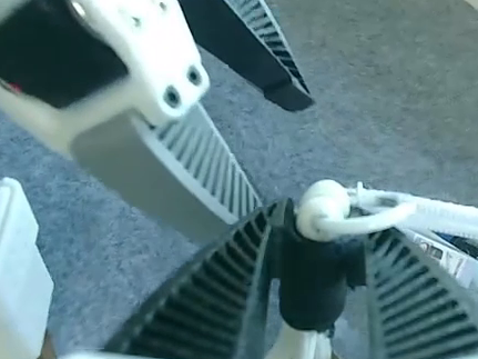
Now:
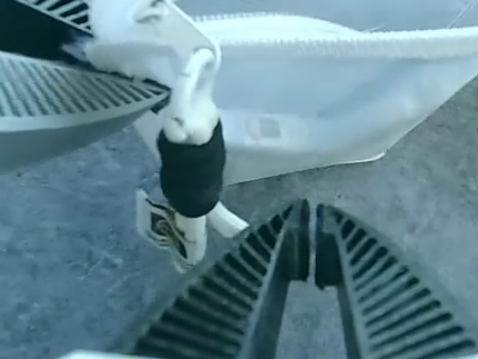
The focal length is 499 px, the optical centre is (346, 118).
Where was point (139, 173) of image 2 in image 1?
hidden
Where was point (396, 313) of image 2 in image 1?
on the gripper
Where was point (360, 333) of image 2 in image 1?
on the gripper
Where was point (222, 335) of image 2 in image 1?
on the gripper
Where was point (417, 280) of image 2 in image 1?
on the gripper
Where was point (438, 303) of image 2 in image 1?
on the gripper
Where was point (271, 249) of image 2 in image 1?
on the gripper
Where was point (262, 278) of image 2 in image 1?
on the gripper
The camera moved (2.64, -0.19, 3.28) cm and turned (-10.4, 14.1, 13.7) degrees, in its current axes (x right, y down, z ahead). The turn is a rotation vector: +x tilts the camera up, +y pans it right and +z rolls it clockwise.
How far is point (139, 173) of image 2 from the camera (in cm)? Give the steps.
Same point in image 1: hidden, so can't triangulate
Depth by eye ≈ 29.1 cm
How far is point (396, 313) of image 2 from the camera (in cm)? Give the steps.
Same point in image 1: it moves with the camera, so can't triangulate
Depth by eye ≈ 8.9 cm
